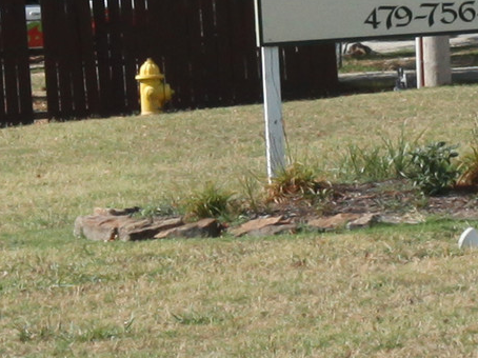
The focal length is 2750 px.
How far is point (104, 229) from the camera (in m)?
17.09
